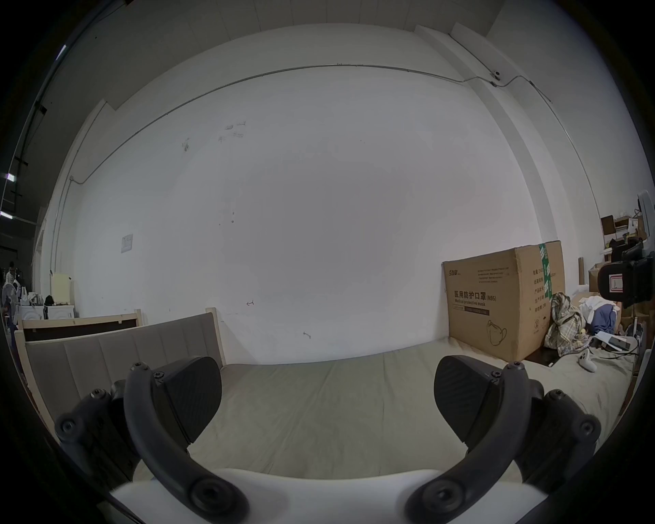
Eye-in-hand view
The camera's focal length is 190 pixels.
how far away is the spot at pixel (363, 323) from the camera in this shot 1.113 m.
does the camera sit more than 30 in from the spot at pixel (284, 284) Yes.
